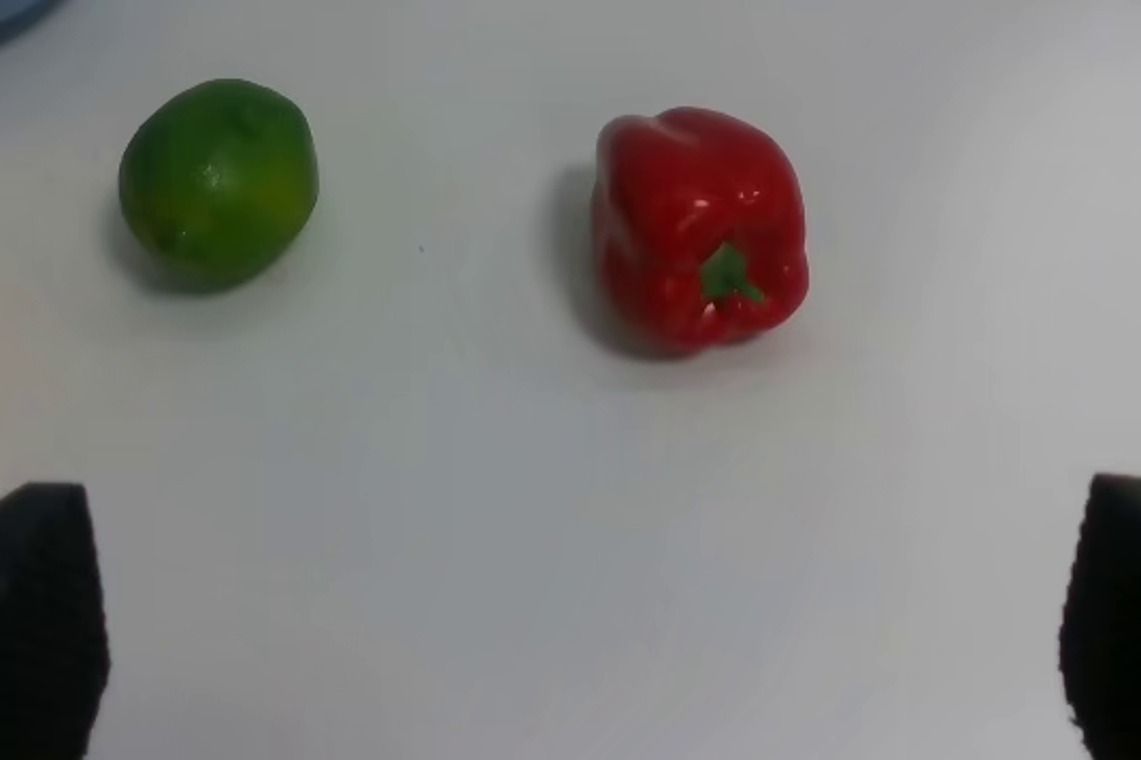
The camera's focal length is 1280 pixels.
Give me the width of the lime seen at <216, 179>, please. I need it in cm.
I'd say 7.5 cm.
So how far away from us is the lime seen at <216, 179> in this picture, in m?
Its depth is about 0.441 m.
